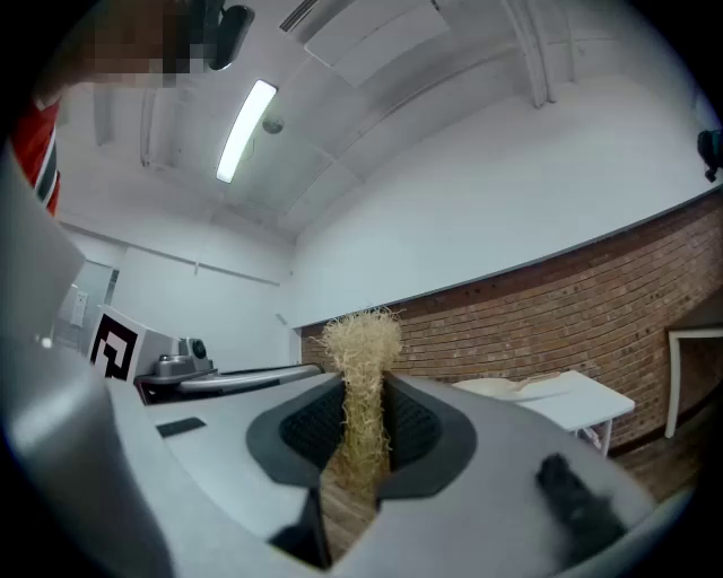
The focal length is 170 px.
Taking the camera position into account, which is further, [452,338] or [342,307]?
[342,307]

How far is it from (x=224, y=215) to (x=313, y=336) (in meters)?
2.45

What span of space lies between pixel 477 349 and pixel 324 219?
2.56 metres

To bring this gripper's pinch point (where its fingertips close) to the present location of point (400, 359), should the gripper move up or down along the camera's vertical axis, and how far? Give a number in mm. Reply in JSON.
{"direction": "down", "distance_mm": 566}

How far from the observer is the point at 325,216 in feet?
8.36

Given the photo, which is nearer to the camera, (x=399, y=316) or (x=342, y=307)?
(x=399, y=316)

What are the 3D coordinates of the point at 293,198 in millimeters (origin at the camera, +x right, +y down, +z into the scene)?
(-1105, -1408, 2356)

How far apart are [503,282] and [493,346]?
442 millimetres

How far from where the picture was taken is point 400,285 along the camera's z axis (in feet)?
4.62

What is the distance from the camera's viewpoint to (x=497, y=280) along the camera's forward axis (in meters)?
1.03

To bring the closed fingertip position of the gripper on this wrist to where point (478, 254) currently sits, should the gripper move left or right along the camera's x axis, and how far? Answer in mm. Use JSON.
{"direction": "right", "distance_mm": 790}

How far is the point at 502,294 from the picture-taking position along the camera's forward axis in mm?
990

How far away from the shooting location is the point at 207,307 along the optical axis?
5.716 ft

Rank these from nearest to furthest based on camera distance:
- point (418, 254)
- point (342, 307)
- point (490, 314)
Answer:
point (490, 314), point (418, 254), point (342, 307)

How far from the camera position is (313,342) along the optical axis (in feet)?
7.64

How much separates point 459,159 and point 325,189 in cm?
177.6

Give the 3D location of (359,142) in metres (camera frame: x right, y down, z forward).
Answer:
(-0.054, -1.724, 1.652)

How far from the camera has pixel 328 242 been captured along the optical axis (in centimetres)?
231.3

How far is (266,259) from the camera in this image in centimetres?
259.4

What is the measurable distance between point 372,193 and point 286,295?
6.707 feet

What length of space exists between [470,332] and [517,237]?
0.72 m

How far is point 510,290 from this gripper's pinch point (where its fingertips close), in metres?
1.31

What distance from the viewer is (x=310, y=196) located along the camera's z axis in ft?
7.71

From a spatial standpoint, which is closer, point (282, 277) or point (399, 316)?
point (399, 316)

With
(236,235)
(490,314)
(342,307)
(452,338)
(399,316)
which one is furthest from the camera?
(236,235)

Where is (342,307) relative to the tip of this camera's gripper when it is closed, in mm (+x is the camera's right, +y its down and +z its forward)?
(-225, 153, 1716)

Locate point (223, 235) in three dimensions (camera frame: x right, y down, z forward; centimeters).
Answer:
(-216.5, -81.8, 211.5)
